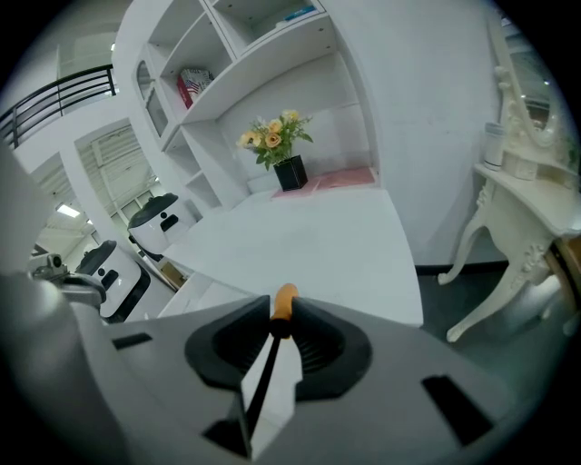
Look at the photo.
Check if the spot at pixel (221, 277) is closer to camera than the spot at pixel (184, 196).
Yes.
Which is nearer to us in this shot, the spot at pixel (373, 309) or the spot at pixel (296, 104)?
spot at pixel (373, 309)
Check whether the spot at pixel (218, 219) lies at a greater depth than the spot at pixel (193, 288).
Yes.
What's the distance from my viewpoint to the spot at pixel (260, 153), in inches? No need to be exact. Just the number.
17
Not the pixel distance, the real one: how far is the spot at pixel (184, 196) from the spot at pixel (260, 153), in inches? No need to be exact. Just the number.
47
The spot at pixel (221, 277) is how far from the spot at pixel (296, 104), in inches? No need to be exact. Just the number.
28
